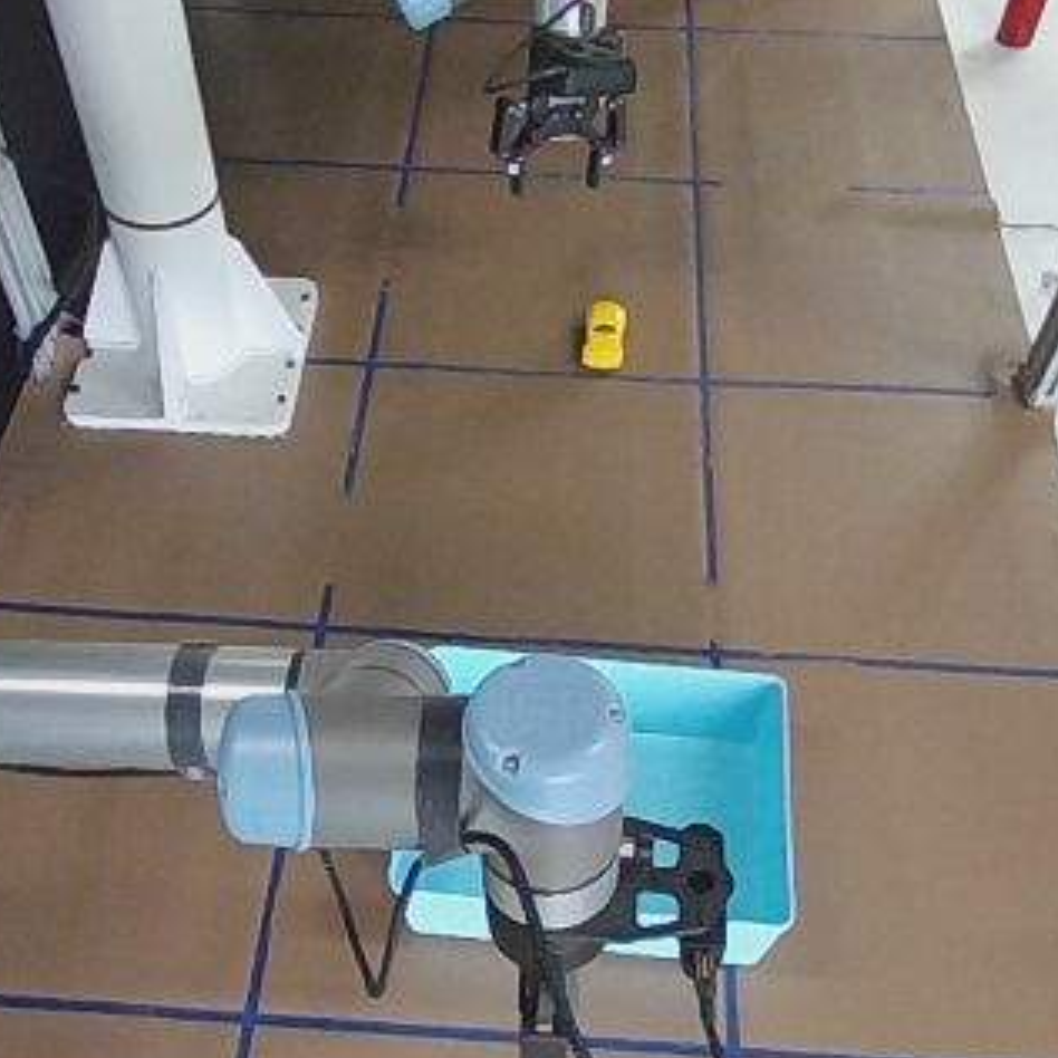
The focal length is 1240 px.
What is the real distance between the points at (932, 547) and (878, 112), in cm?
83.2
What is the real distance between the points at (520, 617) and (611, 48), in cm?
57.2
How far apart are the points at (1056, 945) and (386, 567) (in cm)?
72.7
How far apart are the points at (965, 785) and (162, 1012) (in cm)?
74.9
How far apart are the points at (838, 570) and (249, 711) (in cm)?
87.1
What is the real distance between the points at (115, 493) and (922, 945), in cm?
94.1
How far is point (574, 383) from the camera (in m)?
1.463
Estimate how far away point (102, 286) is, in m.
1.413
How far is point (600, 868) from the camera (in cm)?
62.1
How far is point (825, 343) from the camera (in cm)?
150.7
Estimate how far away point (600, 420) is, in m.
1.429
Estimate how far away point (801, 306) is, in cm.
155.1
